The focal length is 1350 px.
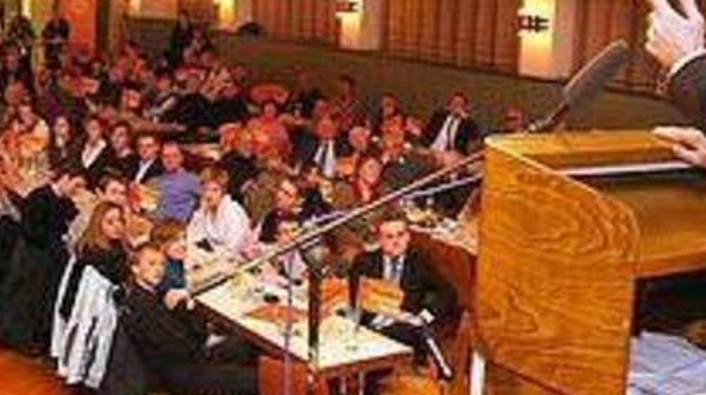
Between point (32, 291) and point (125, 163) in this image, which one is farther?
point (125, 163)

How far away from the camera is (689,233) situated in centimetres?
248

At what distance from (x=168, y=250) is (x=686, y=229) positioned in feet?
18.2

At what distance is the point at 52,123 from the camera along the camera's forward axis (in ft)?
45.5

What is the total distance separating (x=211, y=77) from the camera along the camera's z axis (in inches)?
648

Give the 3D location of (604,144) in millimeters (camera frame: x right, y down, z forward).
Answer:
(530, -111, 2849)

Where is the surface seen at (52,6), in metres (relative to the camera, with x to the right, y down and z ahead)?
(-6.30, -4.01, 28.18)

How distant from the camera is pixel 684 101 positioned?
2.30 meters

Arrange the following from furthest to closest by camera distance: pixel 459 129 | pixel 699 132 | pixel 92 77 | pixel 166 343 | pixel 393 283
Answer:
pixel 92 77
pixel 459 129
pixel 393 283
pixel 166 343
pixel 699 132

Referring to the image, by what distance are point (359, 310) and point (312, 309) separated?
4243mm

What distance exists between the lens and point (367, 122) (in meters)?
15.6

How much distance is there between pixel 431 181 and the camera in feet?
10.1

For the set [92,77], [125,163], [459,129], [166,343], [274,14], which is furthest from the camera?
[274,14]

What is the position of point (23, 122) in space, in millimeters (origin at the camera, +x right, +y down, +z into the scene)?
(-3083, -703, 12581)

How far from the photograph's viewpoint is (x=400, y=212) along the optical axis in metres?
9.26

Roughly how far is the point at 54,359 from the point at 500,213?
6852 mm

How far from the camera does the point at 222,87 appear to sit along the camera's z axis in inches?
627

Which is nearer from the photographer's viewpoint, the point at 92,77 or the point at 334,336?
the point at 334,336

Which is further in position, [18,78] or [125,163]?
[18,78]

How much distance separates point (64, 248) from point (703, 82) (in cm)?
713

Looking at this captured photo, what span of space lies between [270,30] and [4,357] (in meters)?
12.9

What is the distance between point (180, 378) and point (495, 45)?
392 inches

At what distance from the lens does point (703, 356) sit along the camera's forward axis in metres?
2.63
